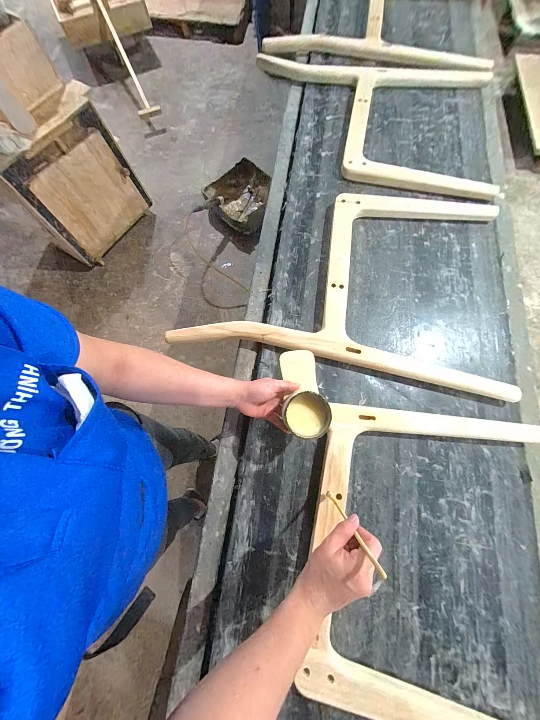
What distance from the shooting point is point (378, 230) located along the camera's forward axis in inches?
27.49

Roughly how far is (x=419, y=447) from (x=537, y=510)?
0.234 m

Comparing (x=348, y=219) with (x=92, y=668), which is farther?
(x=92, y=668)

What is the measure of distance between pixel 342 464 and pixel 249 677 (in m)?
0.316

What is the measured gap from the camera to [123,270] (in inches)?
56.58

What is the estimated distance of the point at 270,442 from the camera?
546mm

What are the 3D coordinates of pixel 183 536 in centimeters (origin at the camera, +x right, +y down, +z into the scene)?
(-39.2, 80.4, 115.4)

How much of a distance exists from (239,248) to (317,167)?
0.824 m

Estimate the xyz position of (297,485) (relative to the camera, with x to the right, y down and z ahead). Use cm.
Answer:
(5.6, 25.8, 52.2)

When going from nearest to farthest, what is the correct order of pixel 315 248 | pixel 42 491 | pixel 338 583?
pixel 42 491 < pixel 338 583 < pixel 315 248

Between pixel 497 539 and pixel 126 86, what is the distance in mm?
2578

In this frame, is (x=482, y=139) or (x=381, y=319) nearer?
(x=381, y=319)

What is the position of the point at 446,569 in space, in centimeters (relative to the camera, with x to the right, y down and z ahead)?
(32.9, 39.0, 47.4)

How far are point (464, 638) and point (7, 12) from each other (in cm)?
193.6

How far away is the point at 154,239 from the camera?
1525 millimetres

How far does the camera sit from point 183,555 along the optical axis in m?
1.141

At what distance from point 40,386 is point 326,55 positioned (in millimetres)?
1354

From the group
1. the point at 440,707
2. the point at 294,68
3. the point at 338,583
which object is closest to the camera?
the point at 338,583

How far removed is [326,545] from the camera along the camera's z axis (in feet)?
1.108

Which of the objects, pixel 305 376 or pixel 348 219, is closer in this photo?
pixel 305 376

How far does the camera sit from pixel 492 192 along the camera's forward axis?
692 mm

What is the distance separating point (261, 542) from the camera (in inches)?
19.54

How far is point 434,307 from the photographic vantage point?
637 mm
